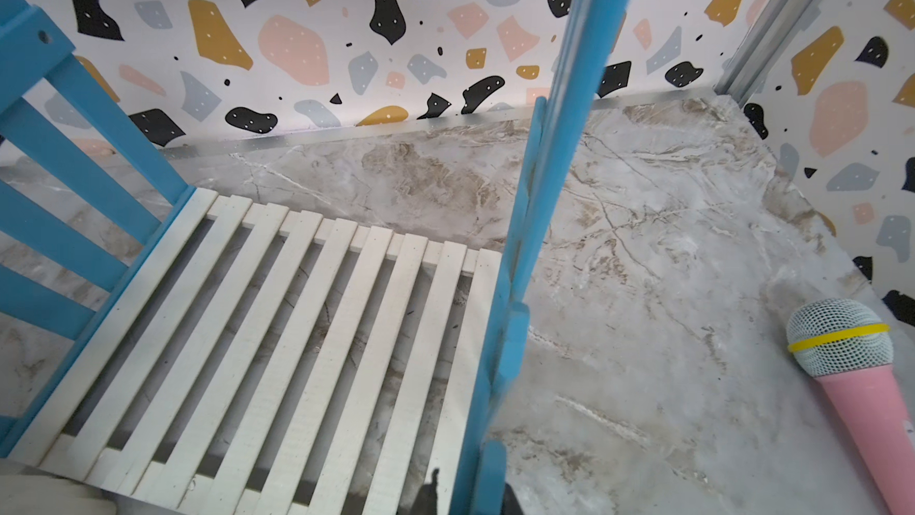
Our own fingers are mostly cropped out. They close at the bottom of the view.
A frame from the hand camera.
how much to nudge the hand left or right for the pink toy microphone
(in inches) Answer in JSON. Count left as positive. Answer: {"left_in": -9.7}
